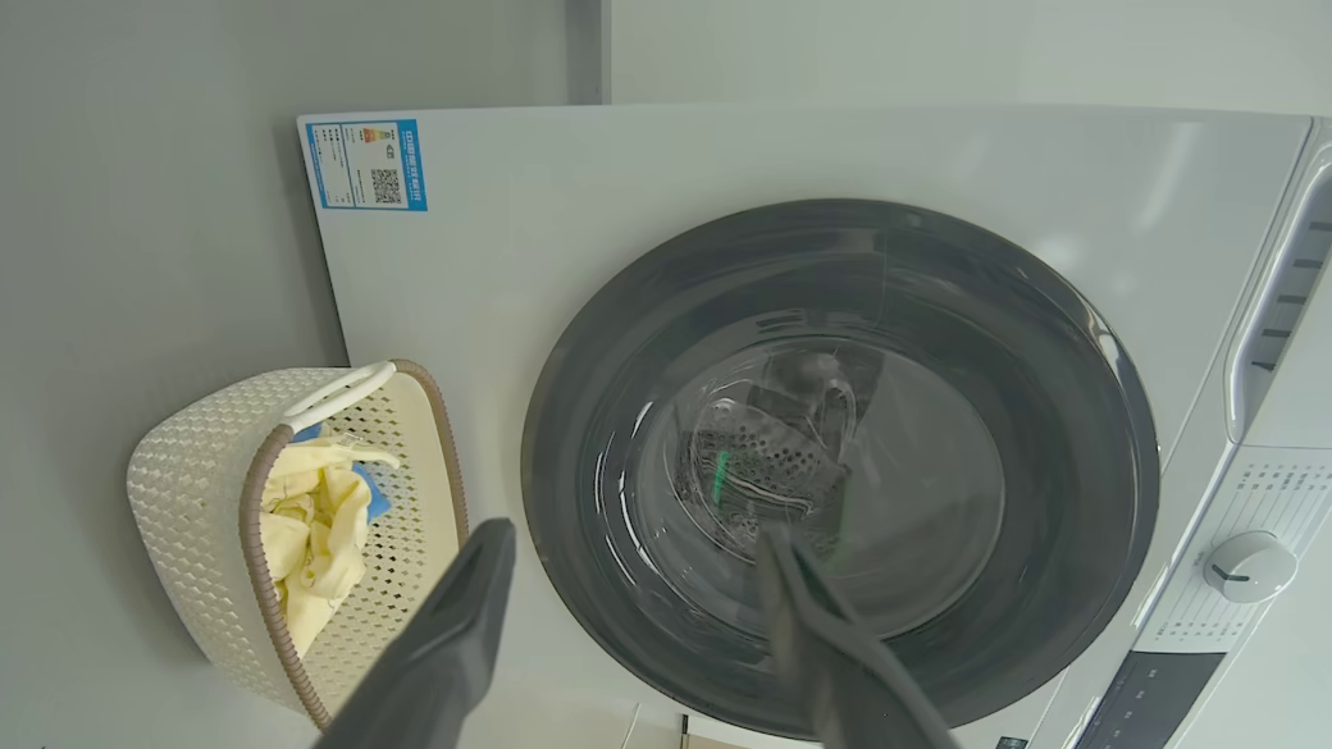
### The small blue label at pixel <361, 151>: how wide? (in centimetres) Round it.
approx. 6 cm

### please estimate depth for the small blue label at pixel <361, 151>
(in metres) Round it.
approx. 0.49 m

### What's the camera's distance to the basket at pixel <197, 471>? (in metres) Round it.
approx. 0.39 m

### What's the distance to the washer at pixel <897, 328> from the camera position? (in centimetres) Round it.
approx. 44 cm

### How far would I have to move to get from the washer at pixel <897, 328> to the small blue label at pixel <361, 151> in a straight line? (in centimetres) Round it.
approx. 43 cm

